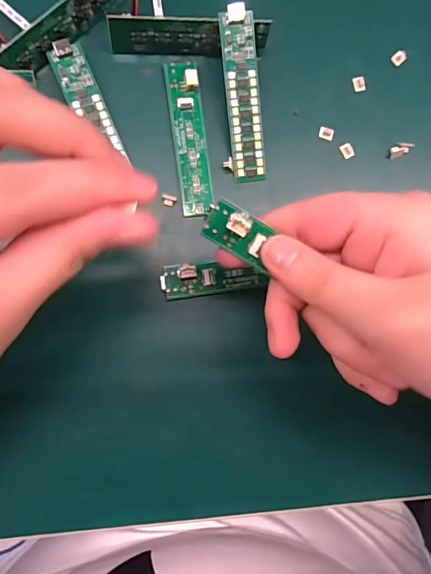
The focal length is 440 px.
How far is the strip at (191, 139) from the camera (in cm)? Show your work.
Edges: (179, 62), (200, 216)
Actual size ≈ 8.3 cm
Size in the image = sqrt((200 - 179)^2 + (216 - 62)^2) = 155 px
Depth = focal length * actual size / size in the image = 440 * 8.3 / 155 = 23.6 cm
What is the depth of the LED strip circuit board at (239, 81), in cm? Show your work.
Edges: (234, 2), (251, 181)
Actual size ≈ 9.4 cm
Size in the image = sqrt((251 - 234)^2 + (181 - 2)^2) = 180 px
Depth = focal length * actual size / size in the image = 440 * 9.4 / 180 = 23.0 cm
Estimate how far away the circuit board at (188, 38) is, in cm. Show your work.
Edges: (109, 34), (268, 37)
Actual size ≈ 8.4 cm
Size in the image = sqrt((268 - 109)^2 + (37 - 34)^2) = 159 px
Depth = focal length * actual size / size in the image = 440 * 8.4 / 159 = 23.2 cm
